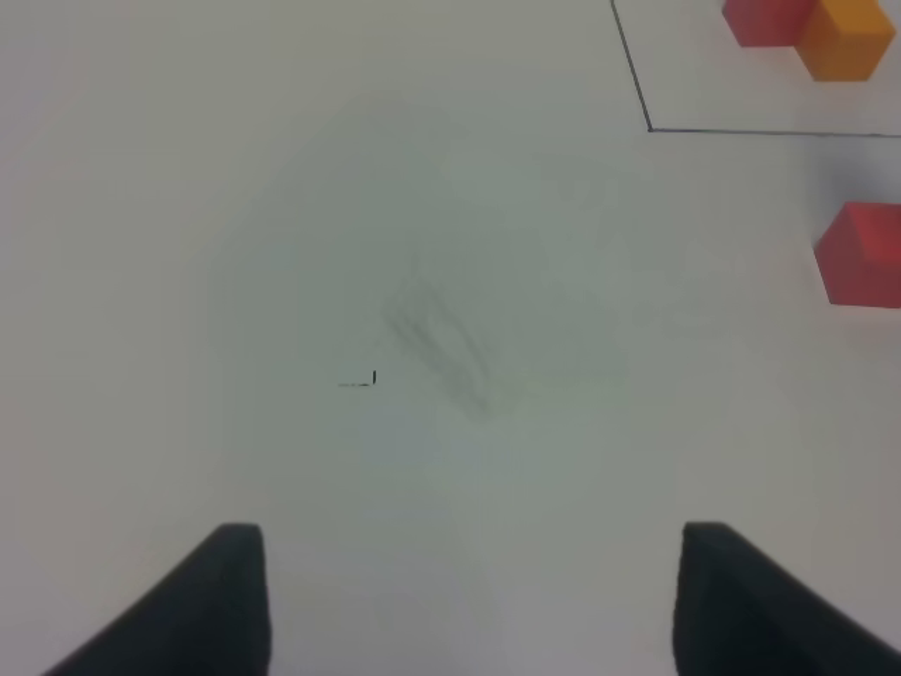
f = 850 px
Operator: How far are the gripper fingertips from the red block located at (859, 252) in cm? Number only.
Robot: 40.9
